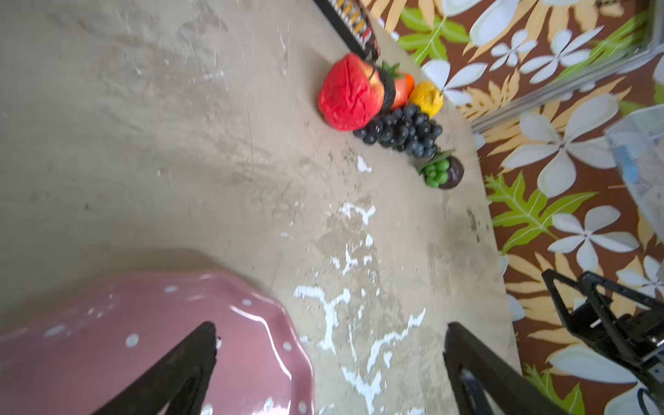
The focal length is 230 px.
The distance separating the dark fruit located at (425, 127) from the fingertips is 35cm.
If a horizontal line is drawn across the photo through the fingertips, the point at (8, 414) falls below it.
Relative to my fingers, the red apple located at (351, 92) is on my right.
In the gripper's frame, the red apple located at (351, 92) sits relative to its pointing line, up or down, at 8cm up.
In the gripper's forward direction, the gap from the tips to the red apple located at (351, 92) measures 21cm.
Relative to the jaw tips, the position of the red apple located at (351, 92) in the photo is higher.
